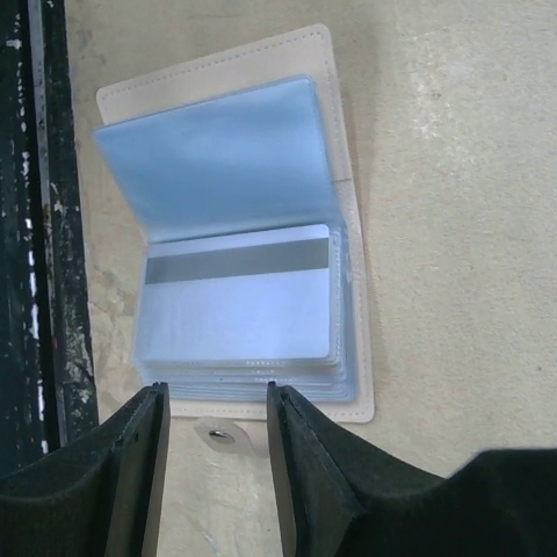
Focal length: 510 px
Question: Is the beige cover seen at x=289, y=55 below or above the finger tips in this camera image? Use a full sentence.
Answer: In the camera image, the beige cover seen at x=289, y=55 is above the finger tips.

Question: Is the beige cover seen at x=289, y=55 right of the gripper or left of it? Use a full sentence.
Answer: Relative to the end effector, the beige cover falls on the right.

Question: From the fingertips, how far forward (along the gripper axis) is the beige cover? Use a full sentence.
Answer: Only counting the approach direction, the beige cover is forward of the fingertip plane by 154 mm.

